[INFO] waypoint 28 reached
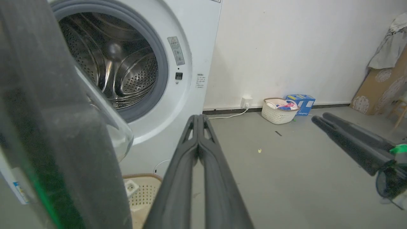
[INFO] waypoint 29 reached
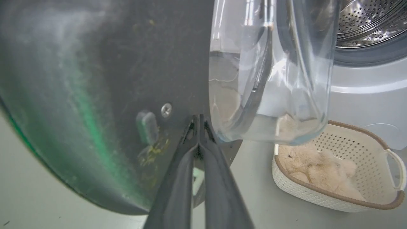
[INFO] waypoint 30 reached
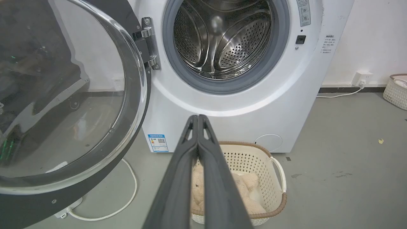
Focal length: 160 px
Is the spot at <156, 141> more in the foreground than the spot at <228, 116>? No
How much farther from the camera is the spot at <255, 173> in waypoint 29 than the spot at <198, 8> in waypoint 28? 6.4 inches
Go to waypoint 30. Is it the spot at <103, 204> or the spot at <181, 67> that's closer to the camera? The spot at <181, 67>
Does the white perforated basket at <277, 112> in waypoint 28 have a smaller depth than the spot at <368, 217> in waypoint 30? No
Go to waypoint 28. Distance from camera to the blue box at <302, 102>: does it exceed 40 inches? Yes
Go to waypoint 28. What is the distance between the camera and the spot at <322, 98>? Approx. 65.9 inches
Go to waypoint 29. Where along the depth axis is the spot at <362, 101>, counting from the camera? Approx. 17.3 inches
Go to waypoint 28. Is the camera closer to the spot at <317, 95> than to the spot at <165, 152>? No
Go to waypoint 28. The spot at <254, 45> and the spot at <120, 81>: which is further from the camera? The spot at <254, 45>
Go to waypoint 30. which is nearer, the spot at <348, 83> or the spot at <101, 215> The spot at <101, 215>
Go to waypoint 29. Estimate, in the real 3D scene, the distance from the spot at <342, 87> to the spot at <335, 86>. Approx. 0.8 inches
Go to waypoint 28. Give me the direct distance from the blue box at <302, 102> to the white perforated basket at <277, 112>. Approx. 15.1 inches
